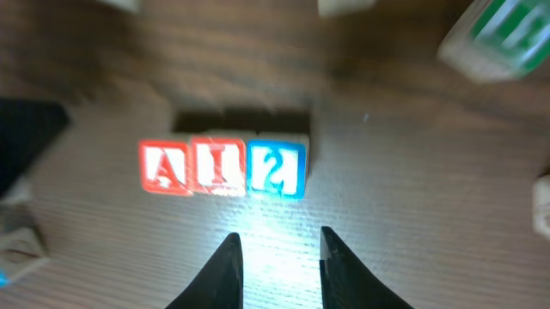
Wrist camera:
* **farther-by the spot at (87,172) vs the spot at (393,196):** 4 cm.
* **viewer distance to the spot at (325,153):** 16 cm.
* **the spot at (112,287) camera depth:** 21 cm.
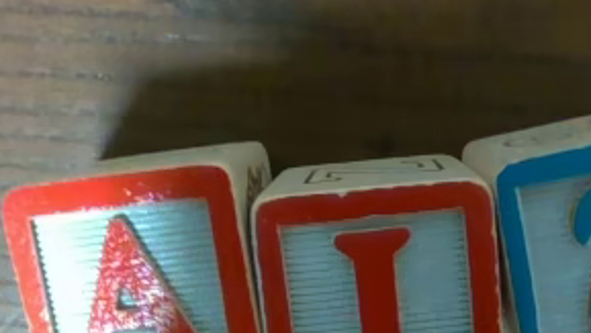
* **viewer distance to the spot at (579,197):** 8 cm.
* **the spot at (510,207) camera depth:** 8 cm.
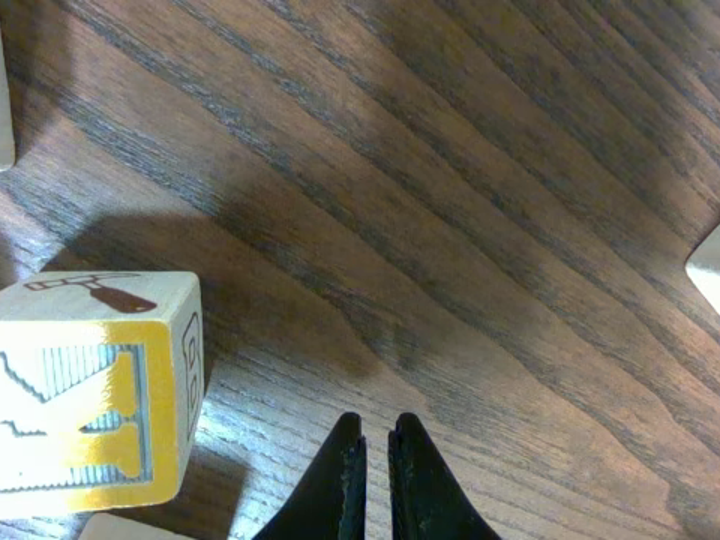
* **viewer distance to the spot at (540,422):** 12 cm.
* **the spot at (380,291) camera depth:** 11 cm.
